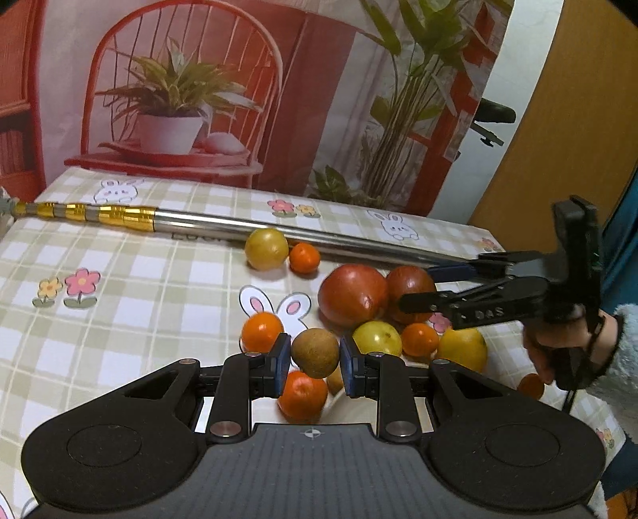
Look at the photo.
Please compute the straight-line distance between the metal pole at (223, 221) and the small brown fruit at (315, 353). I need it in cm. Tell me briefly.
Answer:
It comes to 24.3 cm.
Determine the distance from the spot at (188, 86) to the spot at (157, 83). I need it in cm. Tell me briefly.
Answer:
It's about 6.4 cm.
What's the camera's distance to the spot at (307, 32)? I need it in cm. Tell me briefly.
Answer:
About 44.3 cm.
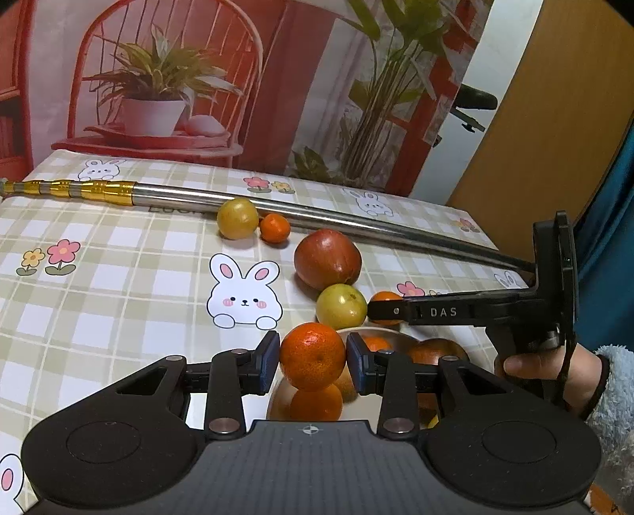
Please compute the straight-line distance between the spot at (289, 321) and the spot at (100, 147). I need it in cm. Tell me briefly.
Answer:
It comes to 59.4 cm.
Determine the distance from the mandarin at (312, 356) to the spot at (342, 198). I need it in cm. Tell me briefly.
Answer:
It's about 40.0 cm.
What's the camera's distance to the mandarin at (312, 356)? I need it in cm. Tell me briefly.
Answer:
About 13.7 cm.
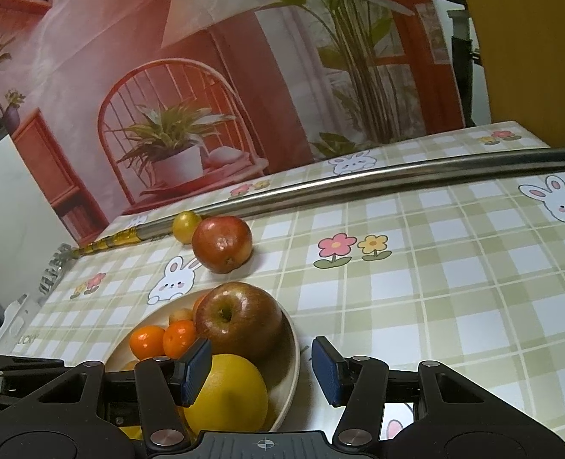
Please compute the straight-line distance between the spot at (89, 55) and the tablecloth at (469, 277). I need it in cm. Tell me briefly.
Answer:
It comes to 90.3 cm.
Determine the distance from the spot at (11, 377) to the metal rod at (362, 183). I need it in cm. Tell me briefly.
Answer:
It's about 40.1 cm.
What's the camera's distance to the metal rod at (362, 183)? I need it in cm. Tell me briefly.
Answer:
About 38.8 cm.
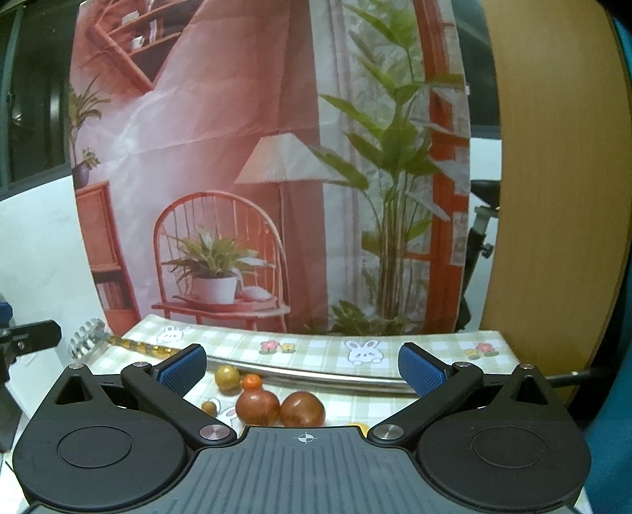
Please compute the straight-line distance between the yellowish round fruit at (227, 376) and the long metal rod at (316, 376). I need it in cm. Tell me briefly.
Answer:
It comes to 15.5 cm.
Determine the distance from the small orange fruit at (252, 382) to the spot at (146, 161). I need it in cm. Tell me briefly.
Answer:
It's about 67.4 cm.
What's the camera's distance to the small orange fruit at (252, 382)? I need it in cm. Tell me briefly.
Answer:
About 48.6 cm.
